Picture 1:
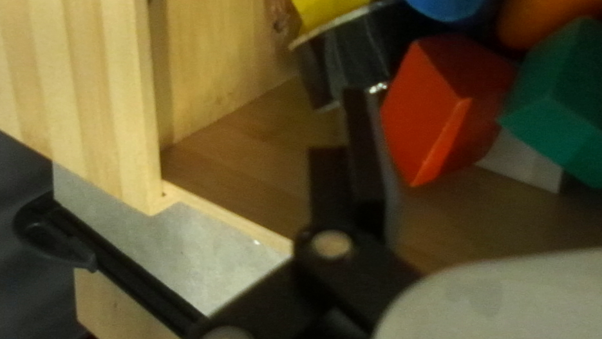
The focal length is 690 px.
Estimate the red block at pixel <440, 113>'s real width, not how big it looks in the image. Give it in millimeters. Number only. 41
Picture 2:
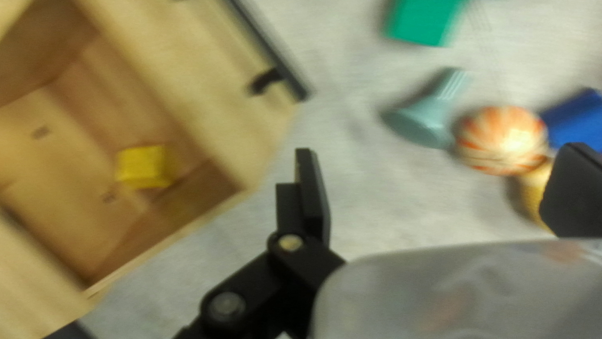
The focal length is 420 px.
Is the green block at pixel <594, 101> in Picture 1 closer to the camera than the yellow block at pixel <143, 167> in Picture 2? yes
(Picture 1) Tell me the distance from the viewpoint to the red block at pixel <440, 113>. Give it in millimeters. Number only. 223
